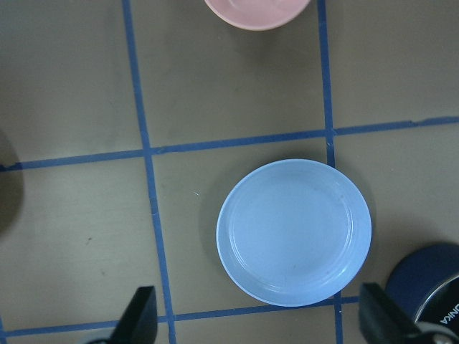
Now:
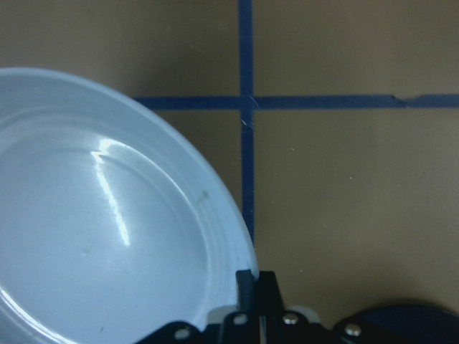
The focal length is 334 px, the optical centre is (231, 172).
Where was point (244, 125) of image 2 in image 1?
[328, 145]
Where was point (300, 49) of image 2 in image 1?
[357, 101]
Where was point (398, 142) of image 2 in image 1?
[416, 146]
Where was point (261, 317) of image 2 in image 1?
on the gripper
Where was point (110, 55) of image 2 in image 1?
[248, 113]
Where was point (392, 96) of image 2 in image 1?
[410, 121]
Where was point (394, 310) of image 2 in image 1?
[428, 249]
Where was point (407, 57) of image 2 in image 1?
[414, 100]
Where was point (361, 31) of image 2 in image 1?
[389, 88]
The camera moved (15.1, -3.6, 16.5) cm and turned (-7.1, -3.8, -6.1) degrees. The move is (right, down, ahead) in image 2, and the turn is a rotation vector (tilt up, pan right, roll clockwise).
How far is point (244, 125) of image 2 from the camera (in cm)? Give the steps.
Same point in image 1: (328, 145)
Lens distortion: small
With the camera's turn undone = (328, 145) rotated by (7.1, 3.8, 6.1) degrees = (359, 114)
Disparity in x = 359 - 244 = 115 px
Pixels from centre = 359 - 231 = 128 px
Depth = (focal length × move right - pixels from centre × move ahead) / disparity = (334 × 15.1 - 128 × 16.5) / 115 = (5043.4 - 2112) / 115 = 2931.4 / 115 = 25.5 cm
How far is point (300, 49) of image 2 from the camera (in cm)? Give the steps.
Same point in image 1: (357, 101)
Lens distortion: small
With the camera's turn undone = (357, 101) rotated by (7.1, 3.8, 6.1) degrees = (397, 70)
Disparity in x = 397 - 300 = 97 px
Pixels from centre = 397 - 231 = 166 px
Depth = (focal length × move right - pixels from centre × move ahead) / disparity = (334 × 15.1 - 166 × 16.5) / 97 = (5043.4 - 2739) / 97 = 2304.4 / 97 = 23.8 cm
